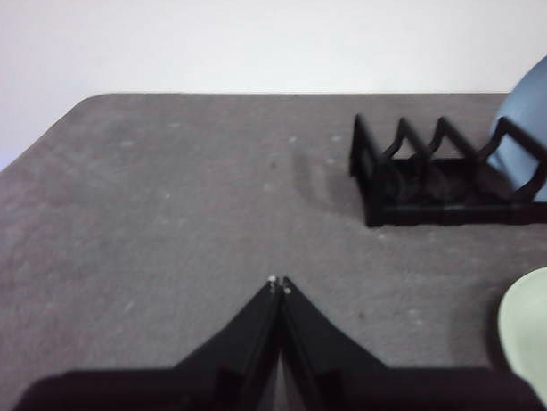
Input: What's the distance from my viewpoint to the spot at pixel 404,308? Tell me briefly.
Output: The spot at pixel 404,308 sits about 32.9 centimeters away.
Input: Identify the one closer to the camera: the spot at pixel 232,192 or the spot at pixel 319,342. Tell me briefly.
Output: I'd say the spot at pixel 319,342.
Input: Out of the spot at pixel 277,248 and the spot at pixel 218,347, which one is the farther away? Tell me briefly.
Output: The spot at pixel 277,248 is more distant.
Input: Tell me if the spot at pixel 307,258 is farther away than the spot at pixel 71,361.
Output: yes
